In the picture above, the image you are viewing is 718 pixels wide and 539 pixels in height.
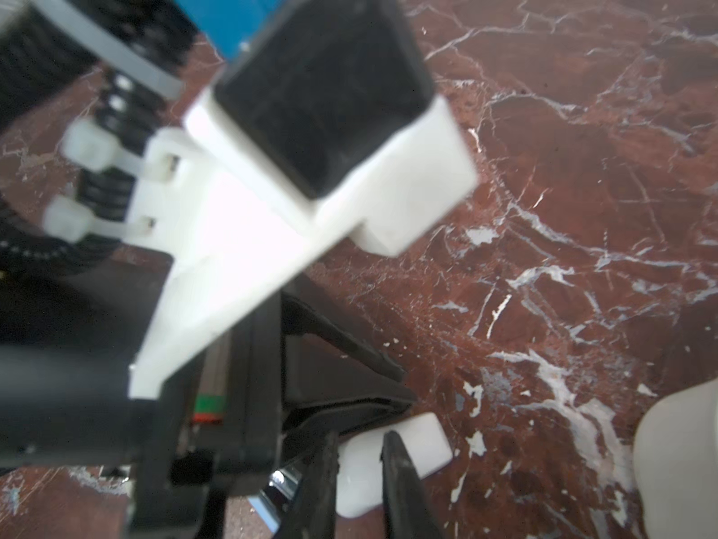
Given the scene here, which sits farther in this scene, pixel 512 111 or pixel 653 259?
pixel 512 111

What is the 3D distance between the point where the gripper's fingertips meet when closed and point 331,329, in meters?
0.041

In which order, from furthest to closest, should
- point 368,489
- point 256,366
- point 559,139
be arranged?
point 559,139
point 368,489
point 256,366

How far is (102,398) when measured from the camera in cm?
7.3

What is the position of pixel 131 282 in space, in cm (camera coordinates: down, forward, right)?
(0.4, 8.7, -6.6)

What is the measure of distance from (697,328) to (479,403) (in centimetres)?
13.3

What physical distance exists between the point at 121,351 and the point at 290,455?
7.4 centimetres

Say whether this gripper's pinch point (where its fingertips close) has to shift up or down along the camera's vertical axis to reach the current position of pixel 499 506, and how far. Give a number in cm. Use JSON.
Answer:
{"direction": "down", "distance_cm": 5.6}

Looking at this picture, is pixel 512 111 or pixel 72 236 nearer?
pixel 72 236

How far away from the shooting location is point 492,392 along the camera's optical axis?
170 mm

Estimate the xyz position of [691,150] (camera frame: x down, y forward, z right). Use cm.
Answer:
(-8.4, 23.2, 25.0)

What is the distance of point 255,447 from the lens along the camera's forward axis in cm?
6.7

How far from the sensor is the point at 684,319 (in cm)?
17.8

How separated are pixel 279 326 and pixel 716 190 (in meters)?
0.307

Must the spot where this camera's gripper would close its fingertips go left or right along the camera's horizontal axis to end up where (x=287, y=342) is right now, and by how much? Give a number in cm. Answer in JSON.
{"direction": "left", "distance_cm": 2.0}

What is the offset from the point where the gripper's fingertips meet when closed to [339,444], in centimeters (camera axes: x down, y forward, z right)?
(2.1, 4.0, -0.7)

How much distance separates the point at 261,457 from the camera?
67 millimetres

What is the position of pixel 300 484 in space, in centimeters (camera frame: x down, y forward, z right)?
(4.7, 7.0, -1.4)

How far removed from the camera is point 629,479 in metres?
0.147

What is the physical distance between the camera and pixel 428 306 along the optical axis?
196mm

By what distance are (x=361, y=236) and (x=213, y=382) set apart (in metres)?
0.049

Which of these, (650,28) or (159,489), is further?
(650,28)

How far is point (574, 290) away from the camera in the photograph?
7.55 inches

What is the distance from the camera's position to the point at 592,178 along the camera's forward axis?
229 millimetres

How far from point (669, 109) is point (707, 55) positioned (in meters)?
0.085

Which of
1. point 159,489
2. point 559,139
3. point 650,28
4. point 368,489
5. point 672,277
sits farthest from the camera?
point 650,28

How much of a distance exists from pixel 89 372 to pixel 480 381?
0.172m
